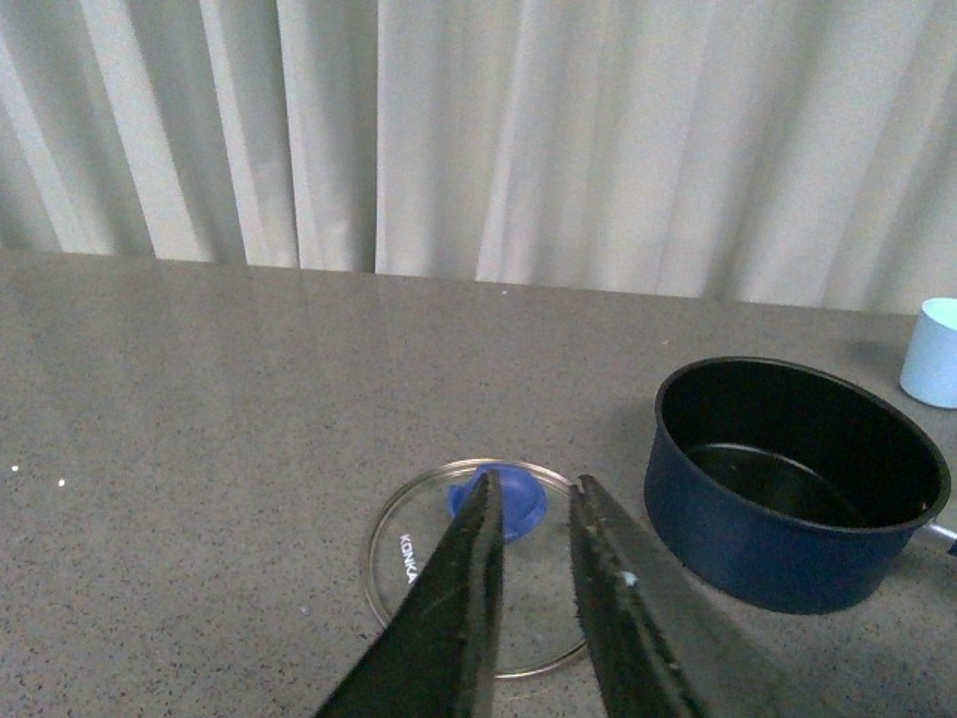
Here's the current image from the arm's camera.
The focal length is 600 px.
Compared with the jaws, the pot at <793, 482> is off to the right.
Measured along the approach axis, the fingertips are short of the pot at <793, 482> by 26.8 centimeters.
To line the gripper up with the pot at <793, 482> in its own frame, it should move 23.2 centimeters to the right and 23.1 centimeters down.
